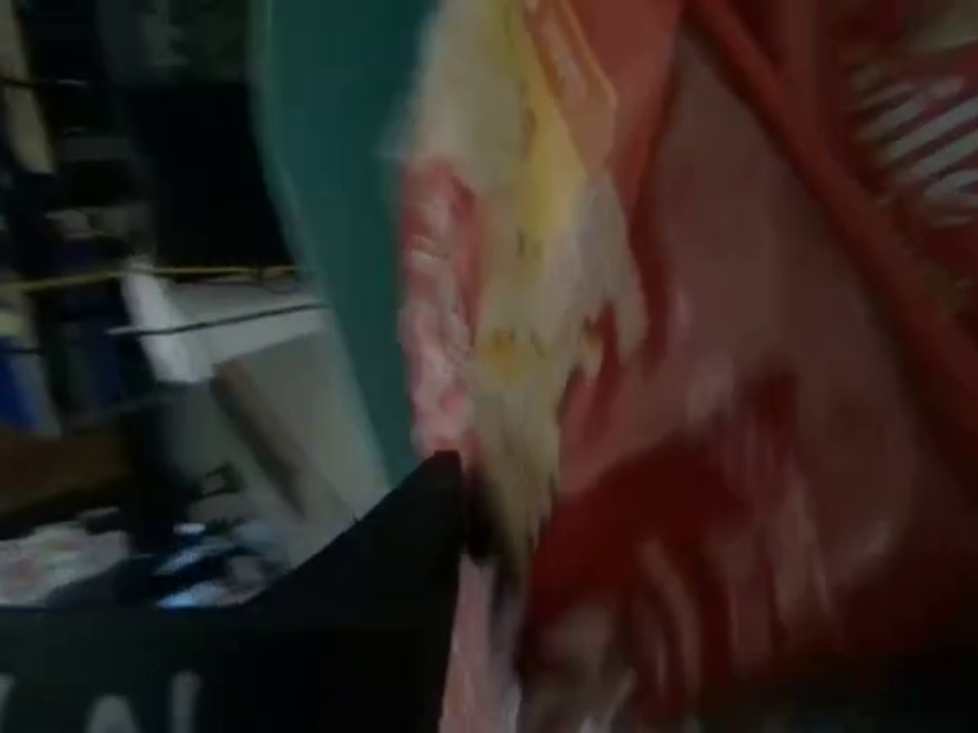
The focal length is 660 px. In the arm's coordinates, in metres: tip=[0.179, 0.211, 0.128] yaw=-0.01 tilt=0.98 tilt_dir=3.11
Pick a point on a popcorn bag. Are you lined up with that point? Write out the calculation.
Popcorn bag: pixel (622, 161)
Spot straight below the gripper: (533, 487)
Gap right in the image ≈ 0.010 m
Gap up in the image ≈ 0.051 m
Image right, in the arm's axes = (cos(yaw), sin(yaw)) = (cos(-0.01), sin(-0.01)) = (1.000, -0.010)
Image up, in the arm's axes = (-sin(yaw), cos(yaw)) = (0.010, 1.000)
Move = gap right × image right + gap up × image up = 0.010 × (1.000, -0.010) + 0.051 × (0.010, 1.000) = (0.011, 0.051) m
New position = tip + move = (0.179, 0.211) + (0.011, 0.051) = (0.190, 0.262) m
Distance to move = √(0.011² + 0.051²) = 0.052 m
Lined up (within 0.02 m)? 0.052 ≥ 0.02, so no
